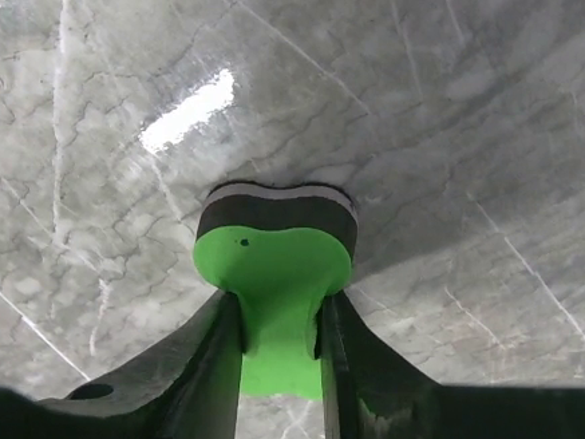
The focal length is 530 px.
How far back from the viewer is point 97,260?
15.5 cm

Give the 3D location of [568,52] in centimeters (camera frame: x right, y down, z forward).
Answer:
(5.3, -3.2, 10.0)

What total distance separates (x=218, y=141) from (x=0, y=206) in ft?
0.222

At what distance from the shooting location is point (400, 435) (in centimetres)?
4.3

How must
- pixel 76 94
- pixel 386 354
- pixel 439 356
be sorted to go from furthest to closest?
pixel 439 356 > pixel 76 94 > pixel 386 354

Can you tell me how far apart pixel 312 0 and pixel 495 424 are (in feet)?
0.280

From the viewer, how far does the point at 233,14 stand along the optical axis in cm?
10.1

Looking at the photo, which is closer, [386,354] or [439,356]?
[386,354]

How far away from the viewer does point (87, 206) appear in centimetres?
14.0

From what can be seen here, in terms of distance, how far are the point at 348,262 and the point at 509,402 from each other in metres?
0.089

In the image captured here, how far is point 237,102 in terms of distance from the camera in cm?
11.4

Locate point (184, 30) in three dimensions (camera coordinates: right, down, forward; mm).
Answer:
(-21, -37, 104)

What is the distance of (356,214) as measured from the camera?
132mm

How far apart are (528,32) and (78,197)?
4.40 inches

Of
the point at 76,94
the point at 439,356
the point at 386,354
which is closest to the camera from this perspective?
the point at 386,354

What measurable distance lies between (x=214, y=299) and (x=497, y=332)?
3.56 inches

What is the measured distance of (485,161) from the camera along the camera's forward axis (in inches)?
4.67

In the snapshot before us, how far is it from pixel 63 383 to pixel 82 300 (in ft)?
0.201

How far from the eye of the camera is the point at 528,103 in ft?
0.354

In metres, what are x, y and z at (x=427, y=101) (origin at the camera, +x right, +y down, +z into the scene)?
(0.028, -0.025, 0.110)

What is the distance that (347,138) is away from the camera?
118 mm

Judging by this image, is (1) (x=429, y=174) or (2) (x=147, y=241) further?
(2) (x=147, y=241)

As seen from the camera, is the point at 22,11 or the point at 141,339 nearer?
the point at 22,11
